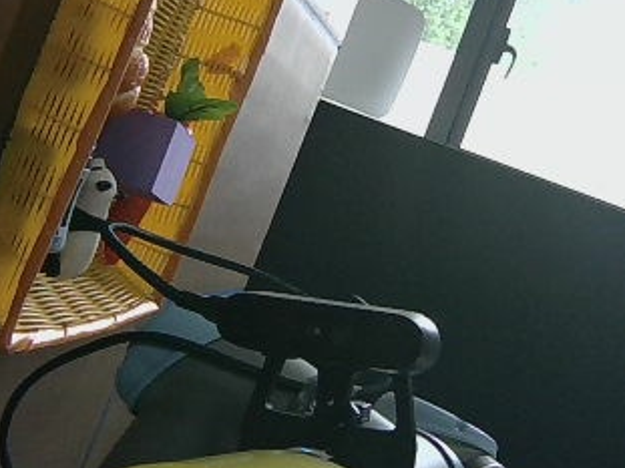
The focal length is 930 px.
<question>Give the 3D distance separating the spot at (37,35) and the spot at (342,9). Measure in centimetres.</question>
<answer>approx. 79 centimetres</answer>
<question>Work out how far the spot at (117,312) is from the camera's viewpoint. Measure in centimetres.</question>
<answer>approx. 81 centimetres</answer>
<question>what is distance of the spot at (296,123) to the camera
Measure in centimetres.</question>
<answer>approx. 138 centimetres</answer>
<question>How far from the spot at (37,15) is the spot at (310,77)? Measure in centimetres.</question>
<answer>approx. 75 centimetres</answer>
